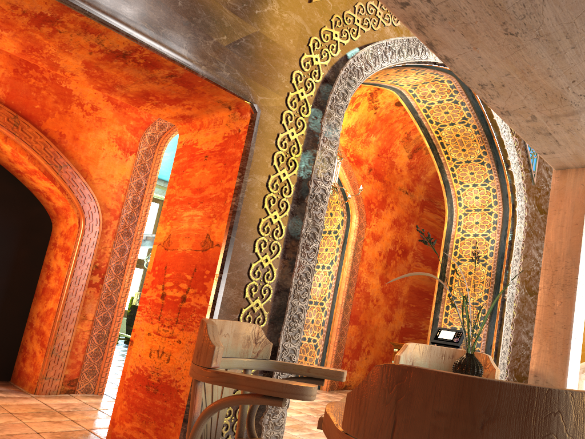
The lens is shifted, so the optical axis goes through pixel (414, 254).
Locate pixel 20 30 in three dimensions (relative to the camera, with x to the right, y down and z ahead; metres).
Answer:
(-2.44, -1.39, 3.02)

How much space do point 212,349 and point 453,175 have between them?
19.8 ft

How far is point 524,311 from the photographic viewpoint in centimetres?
757

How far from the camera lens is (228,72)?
3.44m

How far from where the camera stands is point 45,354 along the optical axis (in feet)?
17.4

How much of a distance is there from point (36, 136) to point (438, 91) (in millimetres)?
4568

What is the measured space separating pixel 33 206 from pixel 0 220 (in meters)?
0.35

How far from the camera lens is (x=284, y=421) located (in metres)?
3.81

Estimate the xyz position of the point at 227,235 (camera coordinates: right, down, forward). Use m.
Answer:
(-1.32, -0.13, 3.51)

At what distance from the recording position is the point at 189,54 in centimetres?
322

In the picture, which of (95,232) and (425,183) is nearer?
(95,232)

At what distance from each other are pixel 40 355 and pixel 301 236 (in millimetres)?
3716

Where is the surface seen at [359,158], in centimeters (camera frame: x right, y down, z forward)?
(-97, -179, 911)

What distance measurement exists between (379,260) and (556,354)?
6771 mm

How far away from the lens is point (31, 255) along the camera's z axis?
5.84 metres

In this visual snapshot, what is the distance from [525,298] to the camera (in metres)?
7.59

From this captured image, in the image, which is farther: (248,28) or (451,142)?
(451,142)

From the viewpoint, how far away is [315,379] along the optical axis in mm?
2356

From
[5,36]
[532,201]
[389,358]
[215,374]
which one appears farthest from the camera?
[389,358]

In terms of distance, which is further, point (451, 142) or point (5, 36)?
point (451, 142)

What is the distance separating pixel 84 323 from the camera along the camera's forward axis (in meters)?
5.60

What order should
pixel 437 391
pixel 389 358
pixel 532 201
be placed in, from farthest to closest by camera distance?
pixel 389 358, pixel 532 201, pixel 437 391

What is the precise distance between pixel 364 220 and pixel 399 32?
4.68 m
